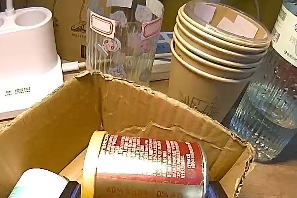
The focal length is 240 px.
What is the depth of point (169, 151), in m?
0.115
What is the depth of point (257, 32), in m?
0.163
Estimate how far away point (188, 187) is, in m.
0.106
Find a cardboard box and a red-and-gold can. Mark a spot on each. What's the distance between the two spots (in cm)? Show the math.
Cardboard box: at (53, 124), depth: about 15.5 cm
Red-and-gold can: at (144, 181), depth: about 10.5 cm
Gap across the image: about 6.7 cm
Depth gap = 15.5 - 10.5 = 5.0 cm
Total distance = sqrt(gap across the image^2 + depth gap^2) = sqrt(6.7^2 + 5.0^2) = 8.4 cm
